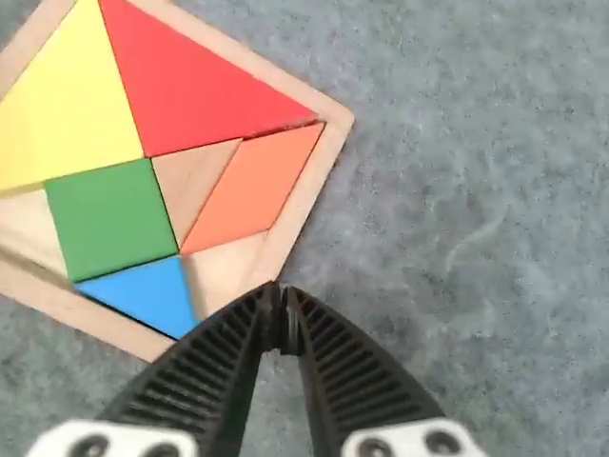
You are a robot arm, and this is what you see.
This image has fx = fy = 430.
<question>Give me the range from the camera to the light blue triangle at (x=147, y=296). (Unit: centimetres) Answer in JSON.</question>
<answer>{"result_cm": 14.9}</answer>
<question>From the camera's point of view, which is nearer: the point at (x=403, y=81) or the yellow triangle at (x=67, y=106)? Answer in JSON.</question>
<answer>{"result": "yellow triangle at (x=67, y=106)"}</answer>
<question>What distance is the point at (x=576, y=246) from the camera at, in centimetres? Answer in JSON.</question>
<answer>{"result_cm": 20.4}</answer>
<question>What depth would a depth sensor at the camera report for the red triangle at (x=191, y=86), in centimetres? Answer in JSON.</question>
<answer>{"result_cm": 16.2}</answer>
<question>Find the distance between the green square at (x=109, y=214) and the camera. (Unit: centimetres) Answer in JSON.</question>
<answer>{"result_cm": 14.9}</answer>
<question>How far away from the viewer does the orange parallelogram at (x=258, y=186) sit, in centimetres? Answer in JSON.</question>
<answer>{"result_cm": 16.2}</answer>
